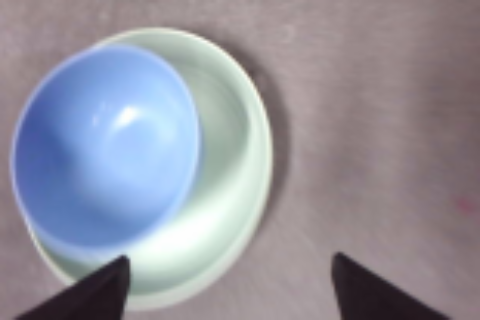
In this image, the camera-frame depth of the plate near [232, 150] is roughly 27.0 centimetres.
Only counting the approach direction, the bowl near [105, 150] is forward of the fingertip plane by 18.5 centimetres.
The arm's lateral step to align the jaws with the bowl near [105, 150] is 10.4 centimetres left.
